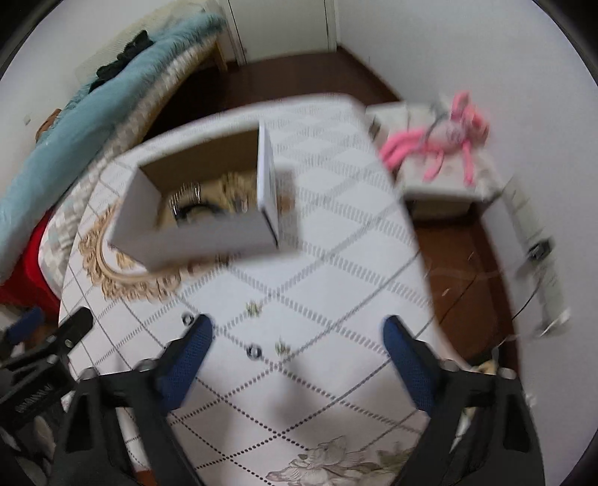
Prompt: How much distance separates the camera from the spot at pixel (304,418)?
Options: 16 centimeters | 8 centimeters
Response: 16 centimeters

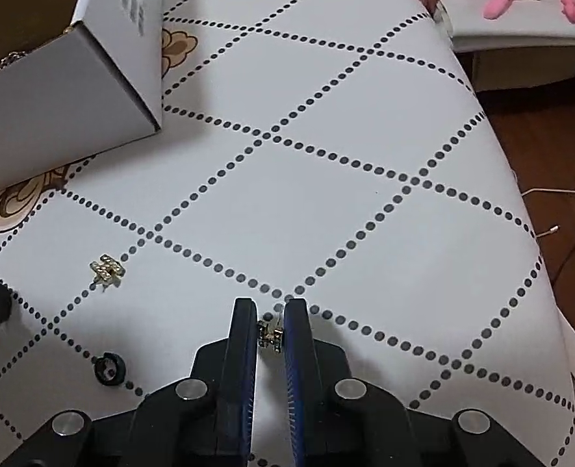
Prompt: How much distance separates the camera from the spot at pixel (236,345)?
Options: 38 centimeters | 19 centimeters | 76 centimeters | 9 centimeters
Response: 9 centimeters

